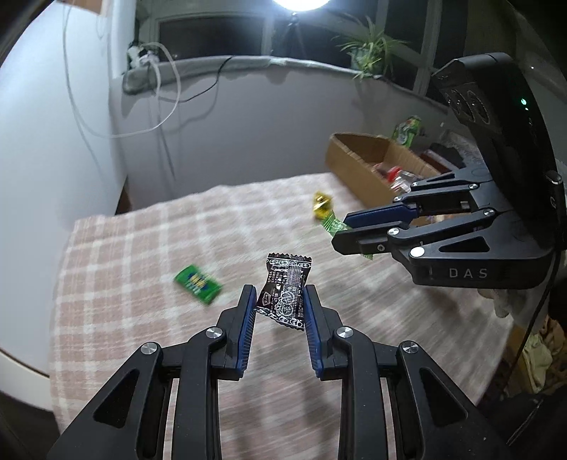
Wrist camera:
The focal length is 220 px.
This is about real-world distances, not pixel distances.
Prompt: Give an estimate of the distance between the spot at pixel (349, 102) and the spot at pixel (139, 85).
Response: 69.1 cm

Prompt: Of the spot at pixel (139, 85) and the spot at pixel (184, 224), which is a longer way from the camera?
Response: the spot at pixel (139, 85)

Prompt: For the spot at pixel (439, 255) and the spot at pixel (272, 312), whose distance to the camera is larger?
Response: the spot at pixel (272, 312)

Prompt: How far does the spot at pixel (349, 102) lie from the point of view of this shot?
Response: 66.5 cm

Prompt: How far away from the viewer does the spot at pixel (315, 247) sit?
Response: 24.1 cm

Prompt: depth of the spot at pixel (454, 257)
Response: 7.3 cm

